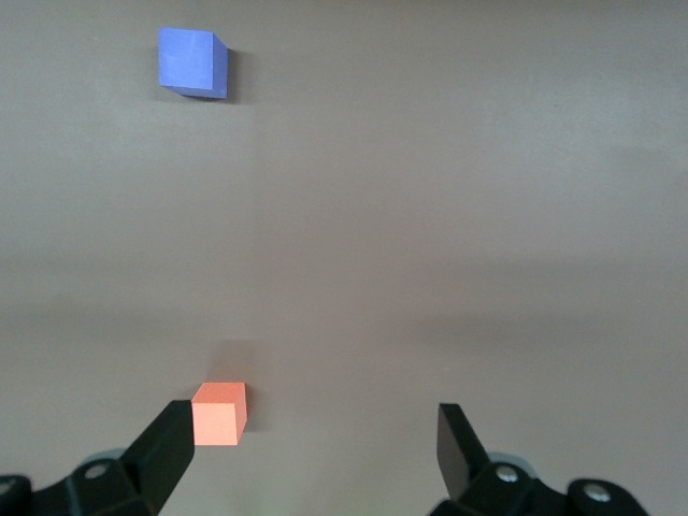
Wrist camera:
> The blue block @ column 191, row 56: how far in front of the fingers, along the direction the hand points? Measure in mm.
323
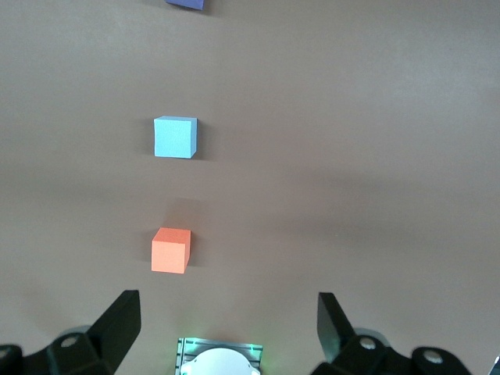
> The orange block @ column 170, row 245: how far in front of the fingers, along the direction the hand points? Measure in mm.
374
